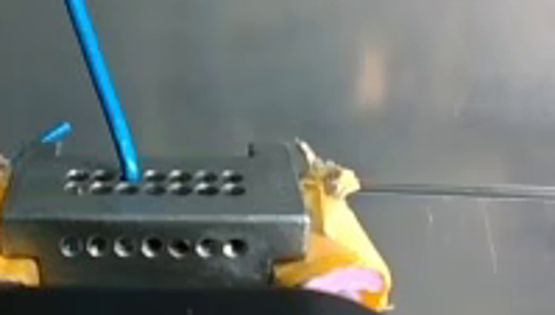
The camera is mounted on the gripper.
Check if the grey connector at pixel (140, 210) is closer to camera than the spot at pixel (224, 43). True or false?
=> true
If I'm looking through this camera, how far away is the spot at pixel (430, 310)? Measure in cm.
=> 27.6 centimetres
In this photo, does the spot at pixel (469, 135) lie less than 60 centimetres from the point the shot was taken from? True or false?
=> true
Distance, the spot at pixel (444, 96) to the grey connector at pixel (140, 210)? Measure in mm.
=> 158 millimetres
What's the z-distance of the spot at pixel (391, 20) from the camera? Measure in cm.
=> 25.6 centimetres
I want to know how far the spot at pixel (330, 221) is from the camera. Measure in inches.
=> 5.1 inches
